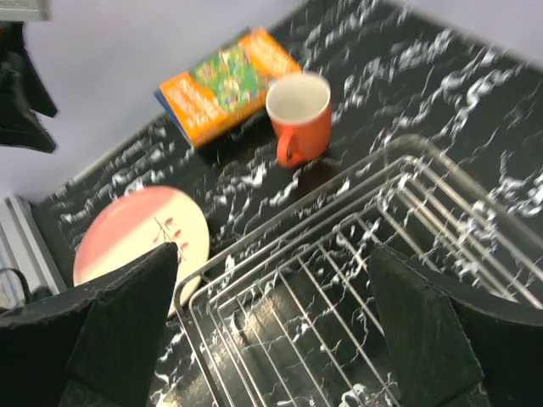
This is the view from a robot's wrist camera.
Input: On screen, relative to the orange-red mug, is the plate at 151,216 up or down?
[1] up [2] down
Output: 2
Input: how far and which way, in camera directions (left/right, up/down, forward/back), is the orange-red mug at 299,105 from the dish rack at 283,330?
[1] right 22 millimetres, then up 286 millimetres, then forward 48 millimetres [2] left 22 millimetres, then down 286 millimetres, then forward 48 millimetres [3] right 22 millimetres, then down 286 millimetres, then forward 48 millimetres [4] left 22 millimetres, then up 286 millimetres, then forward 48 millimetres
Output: 1
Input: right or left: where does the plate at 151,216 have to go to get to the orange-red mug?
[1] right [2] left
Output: 1
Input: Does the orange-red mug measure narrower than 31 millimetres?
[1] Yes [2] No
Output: 2
